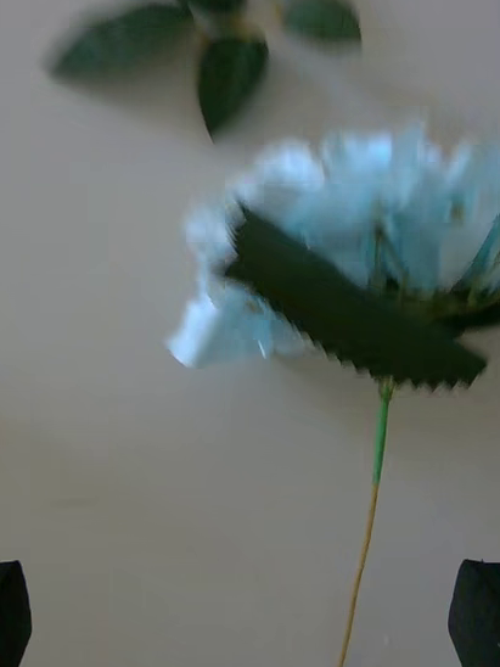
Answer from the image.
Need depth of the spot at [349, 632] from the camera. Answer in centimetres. about 25.4 cm
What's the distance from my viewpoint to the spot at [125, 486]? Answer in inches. about 9.3 in
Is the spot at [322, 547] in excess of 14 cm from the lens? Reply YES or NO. YES
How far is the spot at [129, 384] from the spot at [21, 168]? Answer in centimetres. about 11.9 cm
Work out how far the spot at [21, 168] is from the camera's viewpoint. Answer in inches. about 9.1 in
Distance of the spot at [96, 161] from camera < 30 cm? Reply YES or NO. YES
